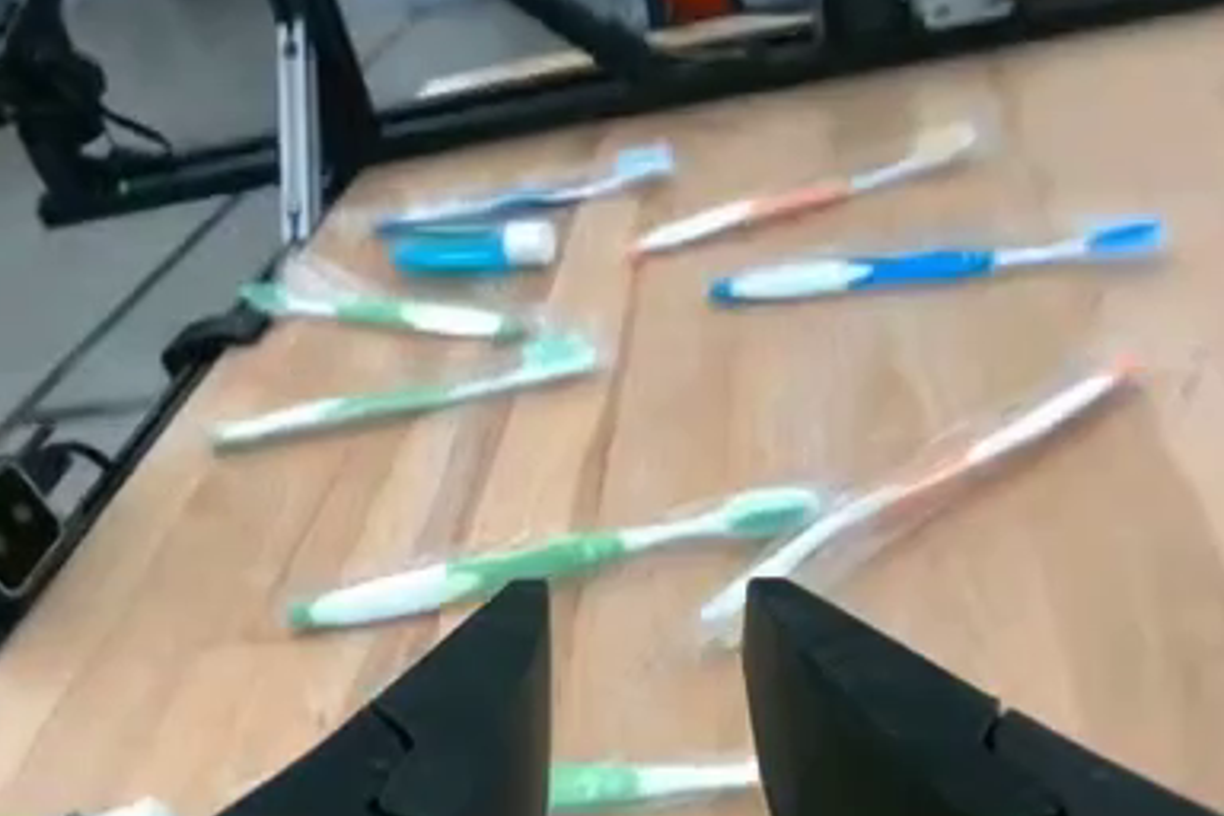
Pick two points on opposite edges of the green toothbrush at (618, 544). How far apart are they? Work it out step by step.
Actual size ≈ 18.5 cm
Endpoints: (291, 614), (824, 500)
Size in the image = √((824 − 291)² + (614 − 500)²) = 545 px
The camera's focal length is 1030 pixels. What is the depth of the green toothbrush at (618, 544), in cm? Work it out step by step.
Depth = focal length × actual size ÷ size in the image = 1030 × 18.5 ÷ 545 = 35.0 cm
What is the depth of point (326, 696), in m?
0.329
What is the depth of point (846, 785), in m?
0.079
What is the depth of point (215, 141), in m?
0.817
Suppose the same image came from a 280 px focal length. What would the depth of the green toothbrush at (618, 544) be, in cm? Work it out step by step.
Depth = focal length × actual size ÷ size in the image = 280 × 18.5 ÷ 545 = 9.5 cm
